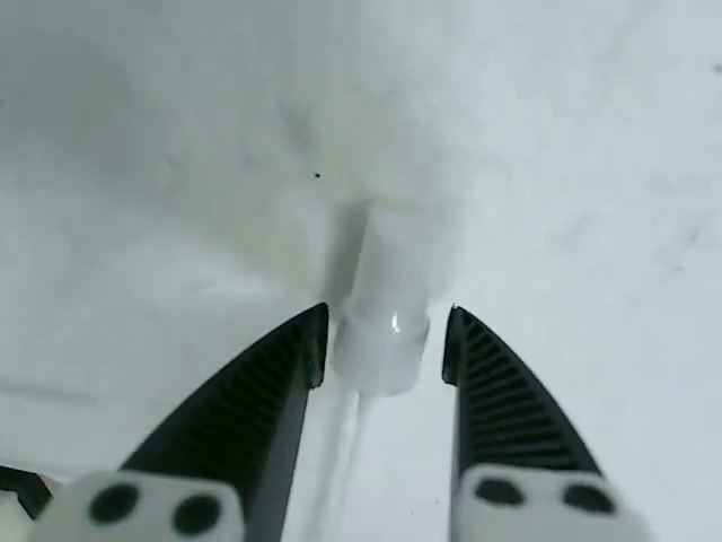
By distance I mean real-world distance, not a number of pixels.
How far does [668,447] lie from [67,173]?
19.1 centimetres

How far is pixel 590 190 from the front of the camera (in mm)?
124

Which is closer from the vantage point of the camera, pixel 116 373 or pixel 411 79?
pixel 411 79

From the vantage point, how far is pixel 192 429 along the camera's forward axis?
0.093 metres

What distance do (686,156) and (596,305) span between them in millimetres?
43

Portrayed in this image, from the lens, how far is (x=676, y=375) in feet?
0.483

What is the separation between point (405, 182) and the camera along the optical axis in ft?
0.414

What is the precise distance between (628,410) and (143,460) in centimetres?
13.5

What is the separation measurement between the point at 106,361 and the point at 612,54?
159mm

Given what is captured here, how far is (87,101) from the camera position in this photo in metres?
0.120

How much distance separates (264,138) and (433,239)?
0.162 feet

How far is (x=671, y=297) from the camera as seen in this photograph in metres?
0.135

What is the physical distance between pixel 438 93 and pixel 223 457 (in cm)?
8.7

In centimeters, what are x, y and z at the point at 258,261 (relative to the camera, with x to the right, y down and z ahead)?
(-3.1, -0.3, 13.8)

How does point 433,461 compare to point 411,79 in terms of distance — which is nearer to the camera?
point 411,79

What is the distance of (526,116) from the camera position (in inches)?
4.62

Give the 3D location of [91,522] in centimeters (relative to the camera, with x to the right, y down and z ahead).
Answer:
(-3.8, 3.4, 6.9)

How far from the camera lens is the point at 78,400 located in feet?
0.532

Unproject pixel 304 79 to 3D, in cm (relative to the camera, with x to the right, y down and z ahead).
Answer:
(-1.5, -4.3, 11.4)

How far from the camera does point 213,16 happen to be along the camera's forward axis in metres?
0.109
